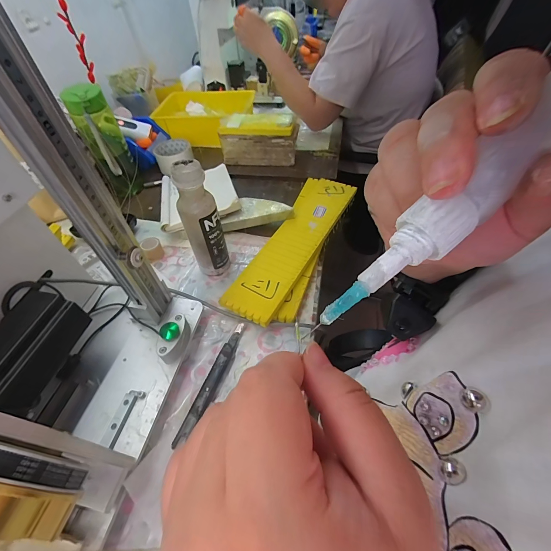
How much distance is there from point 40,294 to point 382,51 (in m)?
0.767

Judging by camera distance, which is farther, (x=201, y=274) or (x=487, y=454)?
(x=201, y=274)

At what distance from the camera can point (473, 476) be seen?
0.527 ft

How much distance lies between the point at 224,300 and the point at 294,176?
1.352 ft

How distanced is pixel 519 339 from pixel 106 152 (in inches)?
24.96

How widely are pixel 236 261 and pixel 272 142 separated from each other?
0.947 ft

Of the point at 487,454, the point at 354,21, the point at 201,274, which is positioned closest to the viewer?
the point at 487,454

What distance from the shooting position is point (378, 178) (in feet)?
0.425

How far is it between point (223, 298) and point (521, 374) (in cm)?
32.9

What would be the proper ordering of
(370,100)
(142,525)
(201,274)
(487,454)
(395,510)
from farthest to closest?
(370,100)
(201,274)
(142,525)
(487,454)
(395,510)

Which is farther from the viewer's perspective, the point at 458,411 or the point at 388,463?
the point at 458,411

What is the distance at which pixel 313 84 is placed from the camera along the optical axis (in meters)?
0.646

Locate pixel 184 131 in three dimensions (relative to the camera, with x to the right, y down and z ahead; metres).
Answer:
(-0.221, -0.351, 0.694)

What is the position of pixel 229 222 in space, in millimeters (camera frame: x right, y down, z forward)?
(-81, -95, 506)

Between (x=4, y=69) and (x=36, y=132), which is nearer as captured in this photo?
(x=4, y=69)

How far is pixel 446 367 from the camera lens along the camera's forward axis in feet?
0.621

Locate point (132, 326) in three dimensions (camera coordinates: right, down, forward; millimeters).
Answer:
(-193, 69, 388)

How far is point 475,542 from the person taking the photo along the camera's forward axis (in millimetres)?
132

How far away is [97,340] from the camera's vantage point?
37.6cm

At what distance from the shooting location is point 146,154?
635 millimetres

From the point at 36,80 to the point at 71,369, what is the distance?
0.303 m

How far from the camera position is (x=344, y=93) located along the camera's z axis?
69.0 centimetres

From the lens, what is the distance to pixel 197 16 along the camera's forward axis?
27.02 inches
